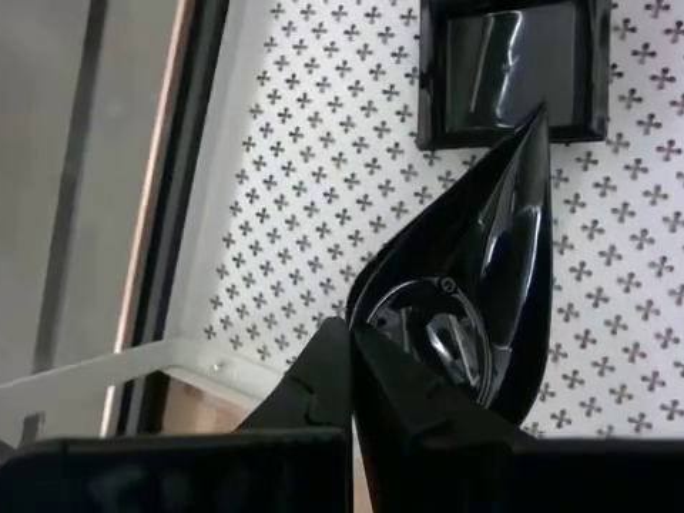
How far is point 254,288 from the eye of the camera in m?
0.222

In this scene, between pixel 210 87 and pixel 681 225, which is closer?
pixel 681 225

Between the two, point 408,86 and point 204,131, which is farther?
point 204,131

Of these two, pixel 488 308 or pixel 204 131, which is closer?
pixel 488 308

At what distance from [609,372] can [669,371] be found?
0.018 m

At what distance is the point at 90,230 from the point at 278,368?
1.437m

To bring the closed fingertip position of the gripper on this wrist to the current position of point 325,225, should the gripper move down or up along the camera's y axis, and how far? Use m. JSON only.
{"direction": "up", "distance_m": 0.034}

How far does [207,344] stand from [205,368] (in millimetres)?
13

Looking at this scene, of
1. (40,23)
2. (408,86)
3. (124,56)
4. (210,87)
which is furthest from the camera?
(40,23)

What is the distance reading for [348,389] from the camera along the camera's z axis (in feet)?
0.236

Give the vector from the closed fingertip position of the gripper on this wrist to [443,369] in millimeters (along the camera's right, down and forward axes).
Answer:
(24, 10, 13)

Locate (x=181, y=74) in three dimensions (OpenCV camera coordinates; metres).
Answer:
(-0.078, -0.089, 0.220)

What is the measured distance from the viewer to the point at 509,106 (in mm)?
174

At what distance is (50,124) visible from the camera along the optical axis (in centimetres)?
148.1

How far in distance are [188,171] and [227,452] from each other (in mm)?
211

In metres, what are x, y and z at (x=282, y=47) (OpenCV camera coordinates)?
(-0.028, -0.098, 0.214)

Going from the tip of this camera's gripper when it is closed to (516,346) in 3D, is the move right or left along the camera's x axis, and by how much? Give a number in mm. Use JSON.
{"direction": "right", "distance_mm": 42}

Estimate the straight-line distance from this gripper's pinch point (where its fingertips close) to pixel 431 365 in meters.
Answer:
0.026

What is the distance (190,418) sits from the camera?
23.7cm

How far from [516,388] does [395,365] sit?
2.18 inches

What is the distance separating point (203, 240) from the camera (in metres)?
0.228

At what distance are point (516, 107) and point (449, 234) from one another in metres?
0.074

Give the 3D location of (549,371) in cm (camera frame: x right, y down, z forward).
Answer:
(7.8, 4.4, 17.9)

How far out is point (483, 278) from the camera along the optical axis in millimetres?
127

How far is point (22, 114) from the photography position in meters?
1.528

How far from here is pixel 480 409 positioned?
0.220 ft

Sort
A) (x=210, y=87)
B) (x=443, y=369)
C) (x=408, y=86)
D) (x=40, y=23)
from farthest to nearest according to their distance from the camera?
(x=40, y=23), (x=210, y=87), (x=408, y=86), (x=443, y=369)
